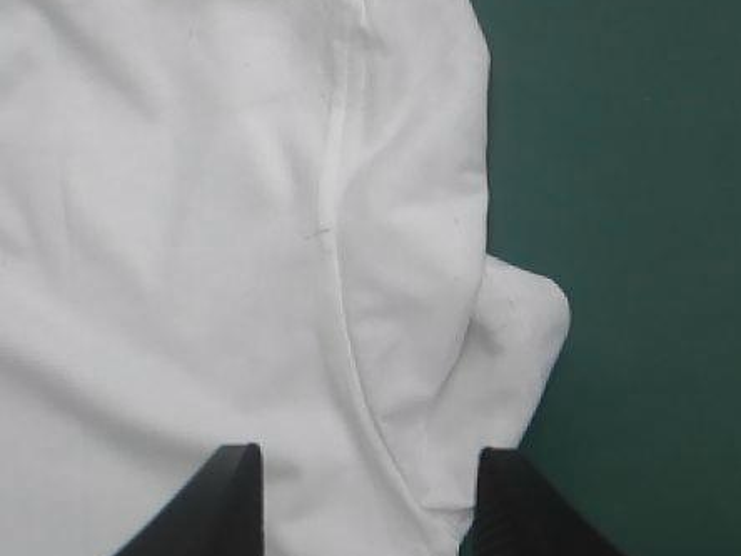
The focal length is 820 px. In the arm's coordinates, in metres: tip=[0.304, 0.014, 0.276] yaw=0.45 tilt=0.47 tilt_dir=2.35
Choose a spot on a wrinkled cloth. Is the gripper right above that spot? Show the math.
Wrinkled cloth: pixel (157, 172)
Spot straight below the gripper: (442, 412)
Error right in the picture ~ -0.116 m
Error up in the picture ~ 0.094 m
Picture right, in the arm's axes = (cos(yaw), sin(yaw)) = (cos(0.45), sin(0.45)) = (0.900, 0.435)
Picture up, in the arm's axes = (-sin(yaw), cos(yaw)) = (-0.435, 0.900)
Move = error right * picture right + error up * picture up = -0.116 * (0.900, 0.435) + 0.094 * (-0.435, 0.900) = (-0.145, 0.034) m
Target = tip + move = (0.304, 0.014) + (-0.145, 0.034) = (0.159, 0.048) m
Distance to move = sqrt((-0.145)**2 + 0.034**2) = 0.149 m
Lined up (within 0.02 m)? 0.149 >= 0.02, so no
